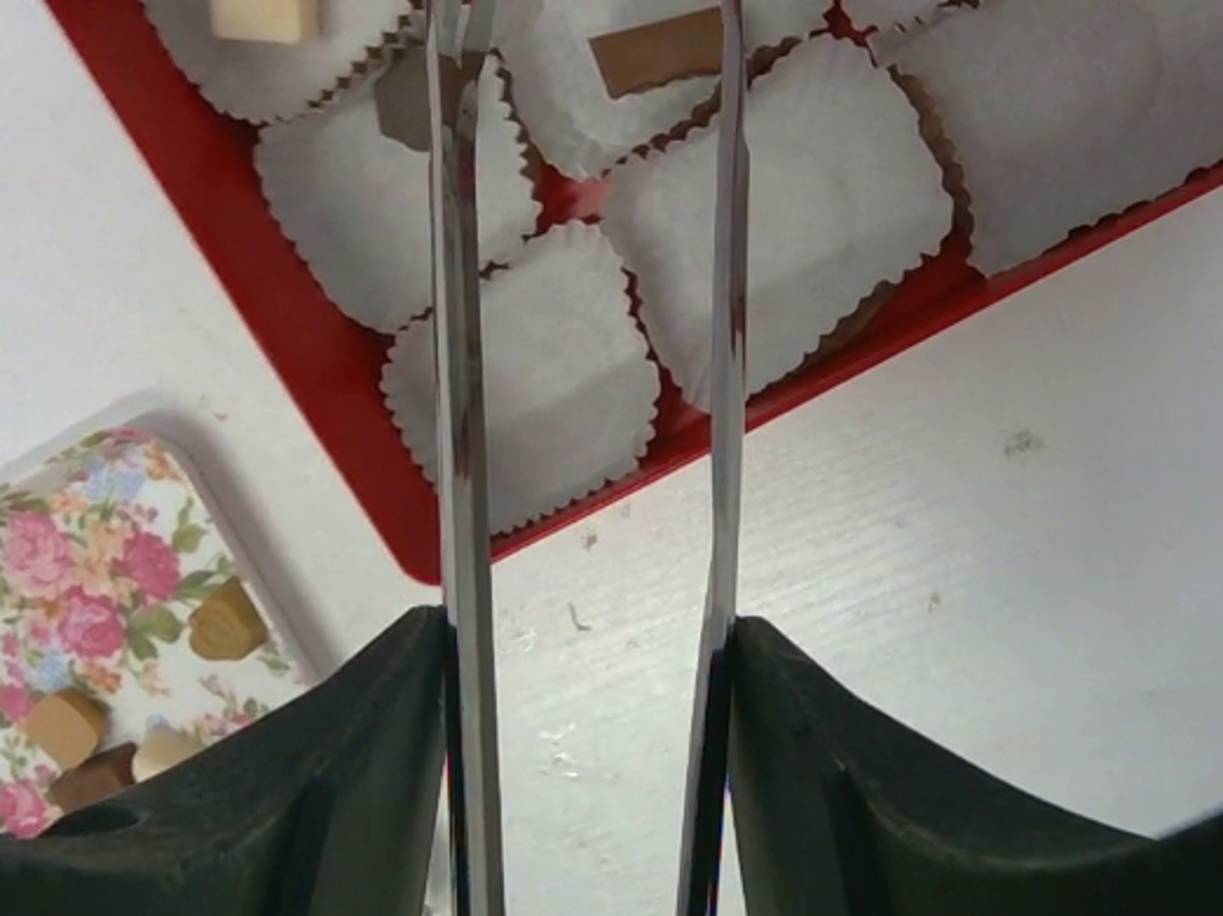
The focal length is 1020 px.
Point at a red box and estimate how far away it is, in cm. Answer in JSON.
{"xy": [324, 354], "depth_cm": 28.5}
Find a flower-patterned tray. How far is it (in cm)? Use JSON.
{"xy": [76, 561], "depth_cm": 37.0}
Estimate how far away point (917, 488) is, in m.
0.296
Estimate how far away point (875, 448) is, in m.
0.295
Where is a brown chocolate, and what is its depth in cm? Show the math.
Position in the image: (657, 55)
Edge pixels: (598, 69), (719, 39)
Size in pixels = √((719 - 598)² + (69 - 39)²) = 125 px
Actual size ≈ 3.2 cm
Distance = focal length · actual size / size in pixels = 1020 · 3.2 / 125 = 26.1 cm
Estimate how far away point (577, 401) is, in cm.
29.7
